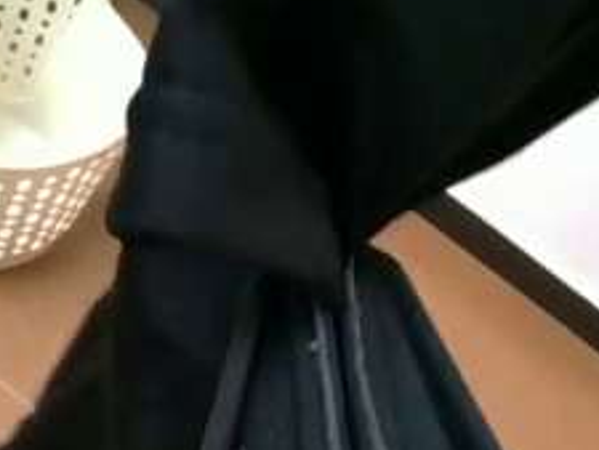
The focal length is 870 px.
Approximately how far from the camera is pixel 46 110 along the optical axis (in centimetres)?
138.9

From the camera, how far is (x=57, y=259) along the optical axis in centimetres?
134.2

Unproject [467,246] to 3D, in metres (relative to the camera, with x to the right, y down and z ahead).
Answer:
(0.337, 0.046, 1.771)

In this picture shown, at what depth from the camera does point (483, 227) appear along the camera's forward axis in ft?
5.701

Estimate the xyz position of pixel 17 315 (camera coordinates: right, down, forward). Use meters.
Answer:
(-0.422, 0.135, 1.262)

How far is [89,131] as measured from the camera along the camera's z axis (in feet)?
4.416

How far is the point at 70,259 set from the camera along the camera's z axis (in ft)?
4.441

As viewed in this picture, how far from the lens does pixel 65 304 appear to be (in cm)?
130.6

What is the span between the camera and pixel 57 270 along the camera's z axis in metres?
1.333

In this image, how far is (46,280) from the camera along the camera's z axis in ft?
4.312

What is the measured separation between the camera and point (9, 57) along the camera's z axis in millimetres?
1348
